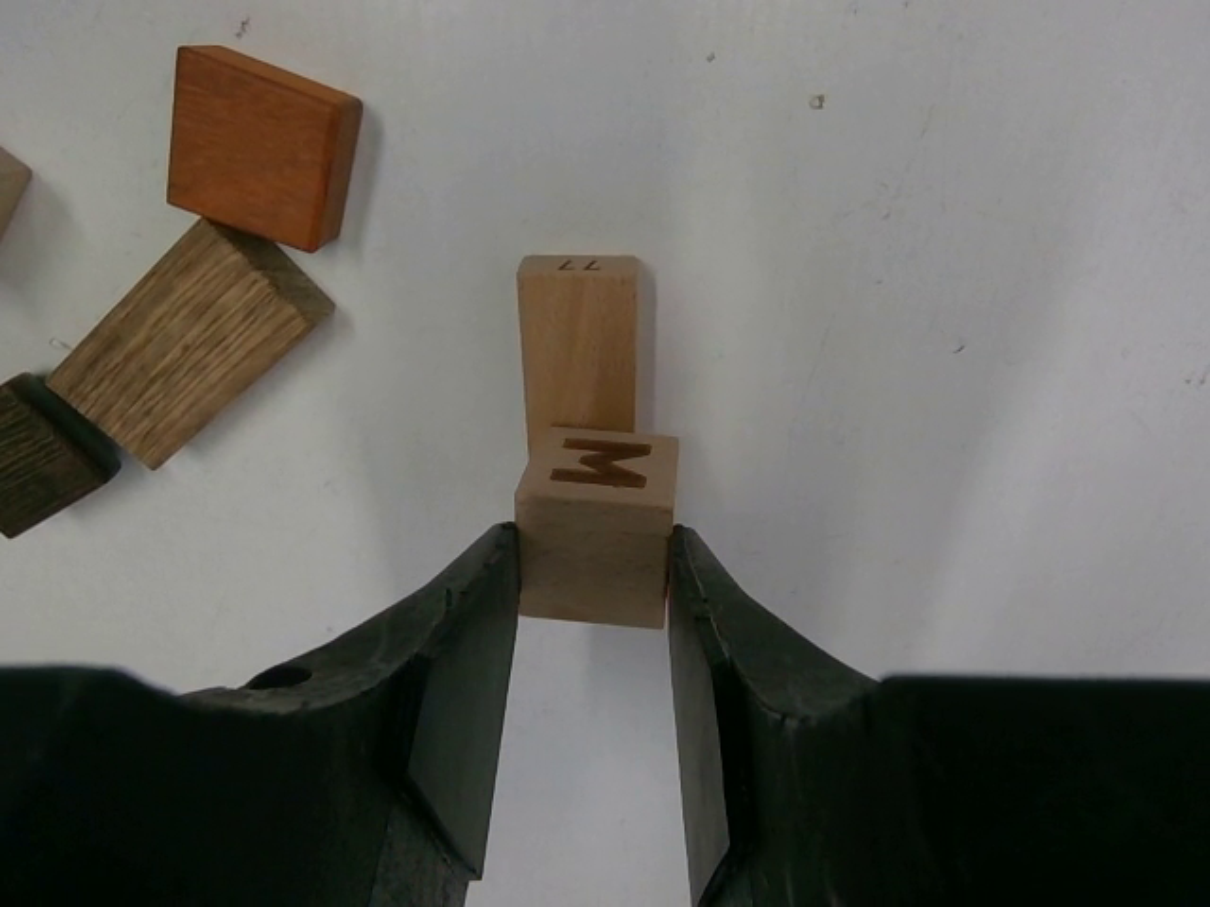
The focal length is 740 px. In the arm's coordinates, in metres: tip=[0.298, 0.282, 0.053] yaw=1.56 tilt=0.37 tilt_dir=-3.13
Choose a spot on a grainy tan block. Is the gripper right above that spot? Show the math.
Grainy tan block: at (598, 490)
Spot straight below the gripper: (593, 541)
Offset right in the image ≈ 0.002 m
Offset up in the image ≈ 0.015 m
Image right, in the arm's axes = (cos(yaw), sin(yaw)) = (cos(1.56), sin(1.56)) = (0.011, 1.000)
Image up, in the arm's axes = (-sin(yaw), cos(yaw)) = (-1.000, 0.011)
Move = offset right · image right + offset up · image up = 0.002 · (0.011, 1.000) + 0.015 · (-1.000, 0.011) = (-0.015, 0.002) m
New position = tip + move = (0.298, 0.282) + (-0.015, 0.002) = (0.283, 0.284) m
Length of the move = √((-0.015)² + 0.002²) = 0.015 m
Lined up (within 0.02 m)? 0.015 < 0.02, so yes
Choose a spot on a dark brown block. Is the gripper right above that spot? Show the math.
Dark brown block: at (57, 458)
Spot straight below the gripper: (593, 541)
Offset right in the image ≈ -0.125 m
Offset up in the image ≈ 0.005 m
Image right, in the arm's axes = (cos(yaw), sin(yaw)) = (cos(1.56), sin(1.56)) = (0.011, 1.000)
Image up, in the arm's axes = (-sin(yaw), cos(yaw)) = (-1.000, 0.011)
Move = offset right · image right + offset up · image up = -0.125 · (0.011, 1.000) + 0.005 · (-1.000, 0.011) = (-0.006, -0.125) m
New position = tip + move = (0.298, 0.282) + (-0.006, -0.125) = (0.292, 0.157) m
Length of the move = √((-0.006)² + (-0.125)²) = 0.125 m
Lined up (within 0.02 m)? 0.125 ≥ 0.02, so no
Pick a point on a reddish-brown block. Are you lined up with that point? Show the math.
Reddish-brown block: at (261, 133)
Spot straight below the gripper: (593, 541)
Offset right in the image ≈ -0.062 m
Offset up in the image ≈ 0.073 m
Image right, in the arm's axes = (cos(yaw), sin(yaw)) = (cos(1.56), sin(1.56)) = (0.011, 1.000)
Image up, in the arm's axes = (-sin(yaw), cos(yaw)) = (-1.000, 0.011)
Move = offset right · image right + offset up · image up = -0.062 · (0.011, 1.000) + 0.073 · (-1.000, 0.011) = (-0.074, -0.061) m
New position = tip + move = (0.298, 0.282) + (-0.074, -0.061) = (0.224, 0.221) m
Length of the move = √((-0.074)² + (-0.061)²) = 0.096 m
Lined up (within 0.02 m)? 0.096 ≥ 0.02, so no
